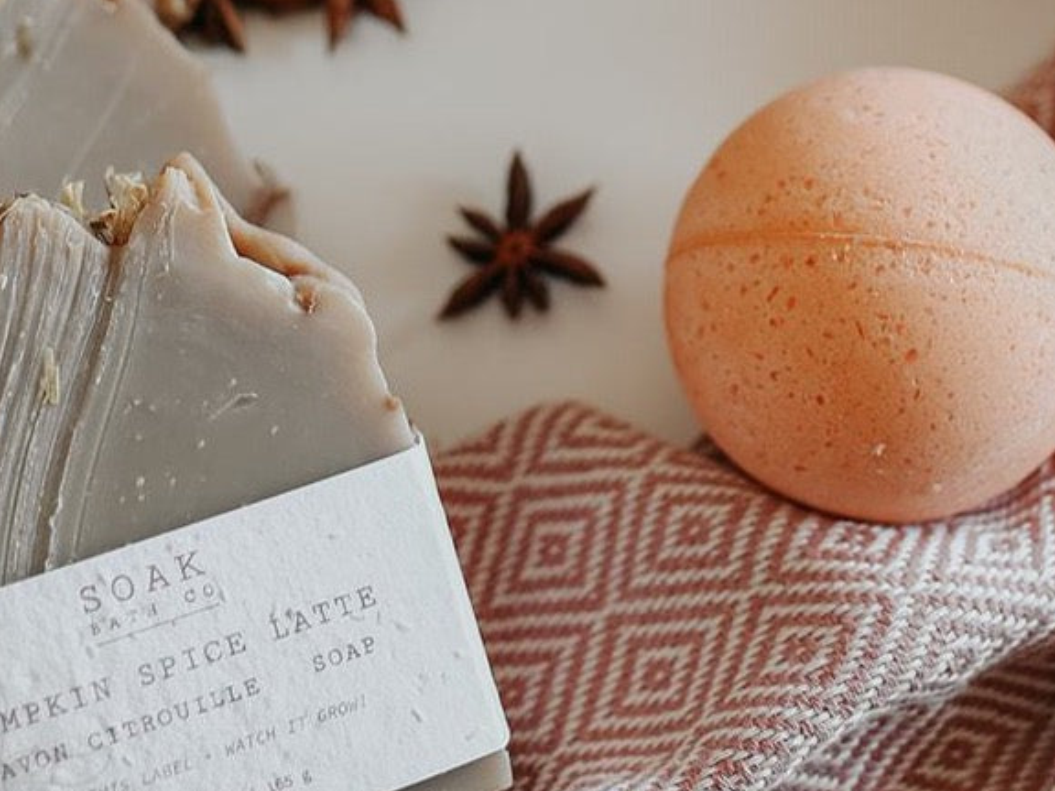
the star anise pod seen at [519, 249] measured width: 2.3 cm.
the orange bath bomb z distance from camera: 42.8 cm.
